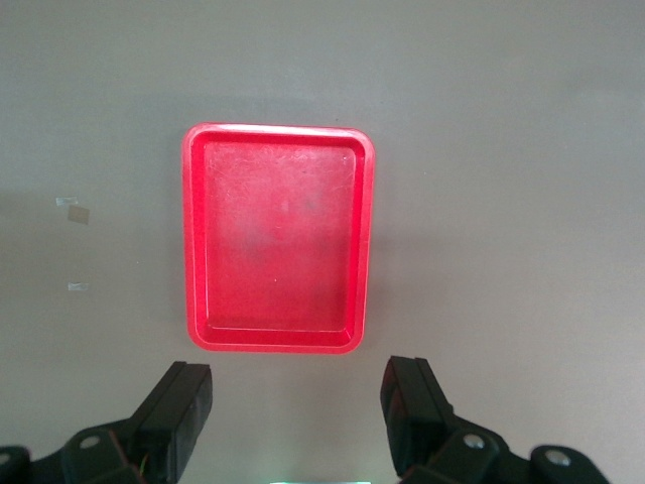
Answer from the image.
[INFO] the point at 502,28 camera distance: 53 cm
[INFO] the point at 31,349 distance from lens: 61 cm
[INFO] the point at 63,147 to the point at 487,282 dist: 66 cm
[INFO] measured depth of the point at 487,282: 61 cm
